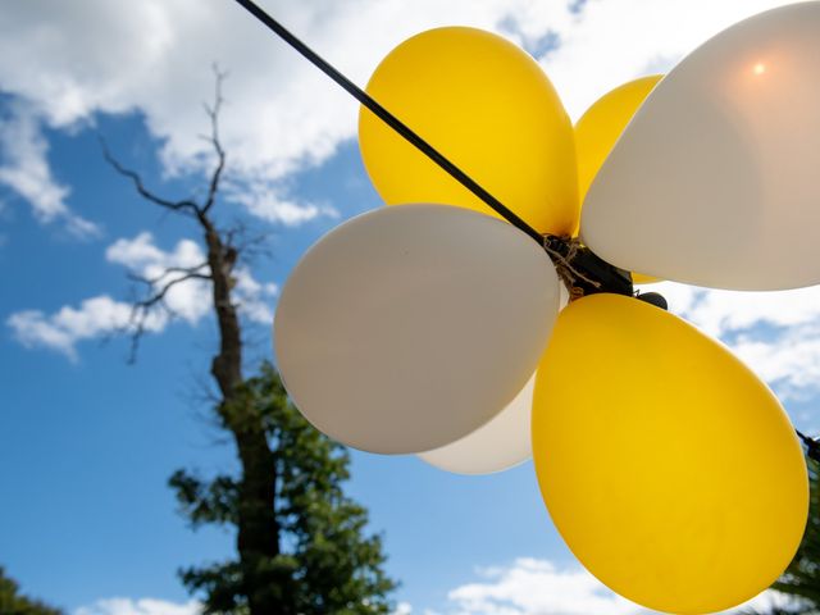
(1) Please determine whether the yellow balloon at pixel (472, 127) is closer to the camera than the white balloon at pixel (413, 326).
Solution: no
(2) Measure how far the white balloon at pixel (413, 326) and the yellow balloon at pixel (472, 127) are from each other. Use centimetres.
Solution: ~27.2cm
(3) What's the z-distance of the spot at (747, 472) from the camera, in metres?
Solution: ~0.846m
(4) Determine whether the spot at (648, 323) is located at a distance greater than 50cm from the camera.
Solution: yes
